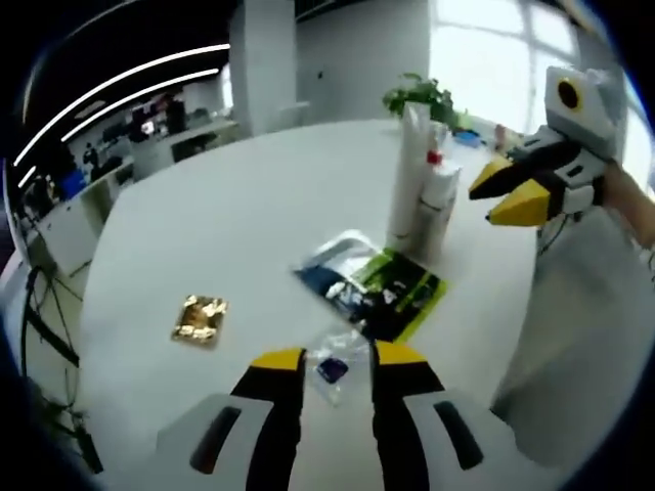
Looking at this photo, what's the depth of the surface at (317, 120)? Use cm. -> 313 cm
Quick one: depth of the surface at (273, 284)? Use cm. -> 25 cm
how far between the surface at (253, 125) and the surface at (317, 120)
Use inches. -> 47 in
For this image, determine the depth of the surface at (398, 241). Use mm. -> 267 mm
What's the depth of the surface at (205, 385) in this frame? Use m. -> 0.15 m
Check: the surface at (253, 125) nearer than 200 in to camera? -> Yes
